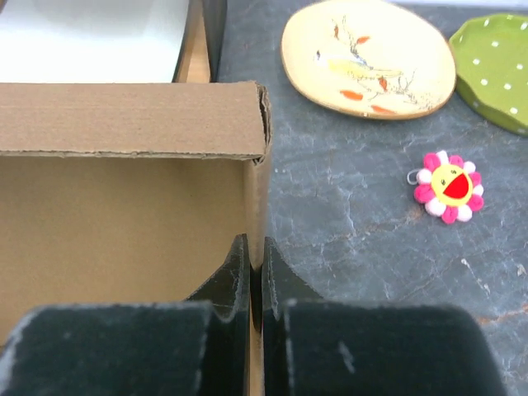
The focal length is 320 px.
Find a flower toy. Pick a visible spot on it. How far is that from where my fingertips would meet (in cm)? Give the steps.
Where the fingertips would meet: pixel (258, 243), depth ≈ 14.9 cm
Flower toy: pixel (450, 189), depth ≈ 28.7 cm
Ahead = object depth - fingertip depth = 28.7 - 14.9 = 13.8 cm
Right of the fingertips ≈ 17.0 cm
Down from the fingertips ≈ -2.9 cm
Straight-line distance = sqrt(ahead^2 + right^2 + down^2) = sqrt(13.8^2 + 17.0^2 + (-2.9)^2) = 22.1 cm
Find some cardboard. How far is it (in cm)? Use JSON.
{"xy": [133, 183], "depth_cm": 16.9}
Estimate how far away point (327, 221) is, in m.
0.289
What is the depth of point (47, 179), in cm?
16.8
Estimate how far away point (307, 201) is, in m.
0.298
